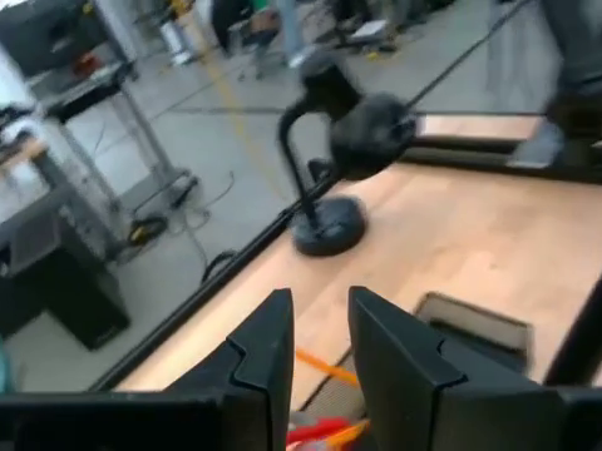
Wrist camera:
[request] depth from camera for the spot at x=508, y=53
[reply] 10.2 ft
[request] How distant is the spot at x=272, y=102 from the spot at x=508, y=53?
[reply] 6.8 ft
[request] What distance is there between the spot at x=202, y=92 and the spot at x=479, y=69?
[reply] 11.6 ft
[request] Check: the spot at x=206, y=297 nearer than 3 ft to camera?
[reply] yes
